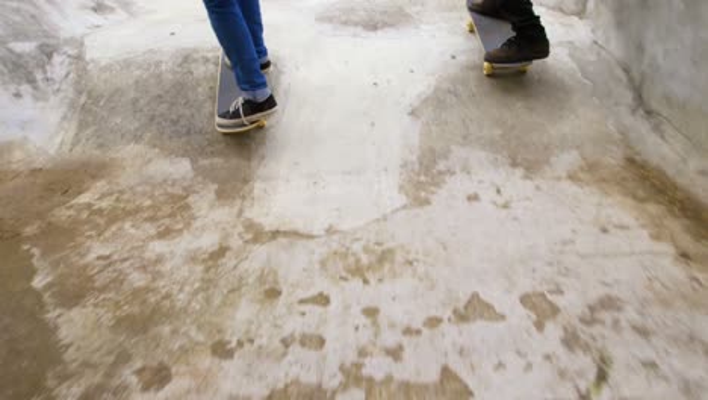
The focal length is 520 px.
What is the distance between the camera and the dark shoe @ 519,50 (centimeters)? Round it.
222 centimeters

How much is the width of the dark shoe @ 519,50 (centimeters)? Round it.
11 centimeters

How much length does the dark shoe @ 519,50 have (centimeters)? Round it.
28 centimeters

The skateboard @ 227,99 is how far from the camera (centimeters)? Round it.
222 centimeters

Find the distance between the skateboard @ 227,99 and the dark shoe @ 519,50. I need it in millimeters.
1273 millimeters

